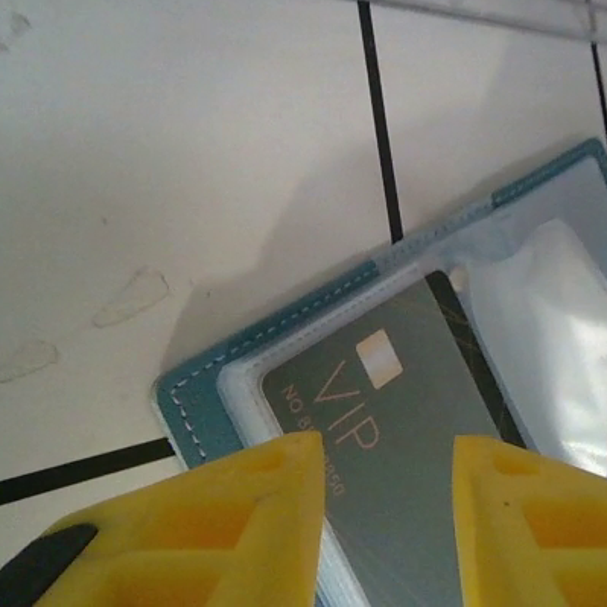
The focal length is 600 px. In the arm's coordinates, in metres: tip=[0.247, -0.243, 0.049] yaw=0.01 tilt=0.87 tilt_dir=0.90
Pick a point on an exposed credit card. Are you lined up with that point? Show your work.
Exposed credit card: at (381, 402)
Spot straight below the gripper: (287, 439)
Offset right in the image: about 0.022 m
Offset up in the image: about 0.007 m
Image right, in the arm's axes = (cos(yaw), sin(yaw)) = (cos(0.01), sin(0.01)) = (1.000, 0.010)
Image up, in the arm's axes = (-sin(yaw), cos(yaw)) = (-0.010, 1.000)
Move = offset right * image right + offset up * image up = 0.022 * (1.000, 0.010) + 0.007 * (-0.010, 1.000) = (0.022, 0.007) m
Target = tip + move = (0.247, -0.243) + (0.022, 0.007) = (0.269, -0.236) m
Distance to move = sqrt(0.022^2 + 0.007^2) = 0.023 m
Lined up (within 0.02 m)? 0.023 >= 0.02, so no
